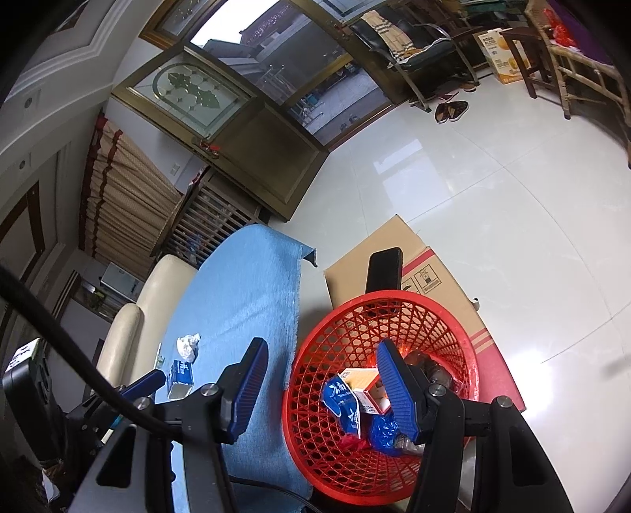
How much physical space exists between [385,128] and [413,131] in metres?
0.421

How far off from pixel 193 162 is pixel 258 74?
1.306 m

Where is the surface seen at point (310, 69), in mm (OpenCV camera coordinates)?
(-100, -2204, 1877)

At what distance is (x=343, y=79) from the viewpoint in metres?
2.015

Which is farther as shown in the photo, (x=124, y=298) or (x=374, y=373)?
(x=124, y=298)

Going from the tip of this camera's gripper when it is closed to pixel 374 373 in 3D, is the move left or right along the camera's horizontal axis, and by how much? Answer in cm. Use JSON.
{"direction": "right", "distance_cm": 7.3}

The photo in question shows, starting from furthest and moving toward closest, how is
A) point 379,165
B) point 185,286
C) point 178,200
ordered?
point 178,200, point 379,165, point 185,286

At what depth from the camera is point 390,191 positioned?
1.380m

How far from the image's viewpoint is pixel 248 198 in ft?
7.583

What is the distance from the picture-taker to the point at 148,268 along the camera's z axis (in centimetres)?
344.6

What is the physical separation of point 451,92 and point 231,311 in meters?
2.354

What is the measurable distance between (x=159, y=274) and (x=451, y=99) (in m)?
2.454

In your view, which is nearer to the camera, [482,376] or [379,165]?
[482,376]

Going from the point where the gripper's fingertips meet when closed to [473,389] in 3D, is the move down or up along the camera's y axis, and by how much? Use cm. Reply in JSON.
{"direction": "down", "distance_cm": 6.1}

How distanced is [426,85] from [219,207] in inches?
95.97

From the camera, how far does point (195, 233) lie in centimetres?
244.8

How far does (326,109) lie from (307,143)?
547mm

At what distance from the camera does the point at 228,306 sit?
496 millimetres

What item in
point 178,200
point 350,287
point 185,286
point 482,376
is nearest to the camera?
point 482,376

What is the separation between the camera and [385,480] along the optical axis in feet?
0.651

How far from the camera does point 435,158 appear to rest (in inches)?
48.37

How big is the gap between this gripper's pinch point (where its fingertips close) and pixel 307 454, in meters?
0.220

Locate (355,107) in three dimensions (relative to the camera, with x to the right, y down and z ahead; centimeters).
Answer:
(41.0, -195.9, 228.2)

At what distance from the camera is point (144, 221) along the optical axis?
275.9 centimetres

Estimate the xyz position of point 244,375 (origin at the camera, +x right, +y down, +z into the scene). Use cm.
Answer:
(-3.0, 4.0, 9.0)

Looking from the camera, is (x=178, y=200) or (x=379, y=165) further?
(x=178, y=200)

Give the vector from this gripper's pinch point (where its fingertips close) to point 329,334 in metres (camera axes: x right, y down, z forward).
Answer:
(0.013, 0.047, 0.215)
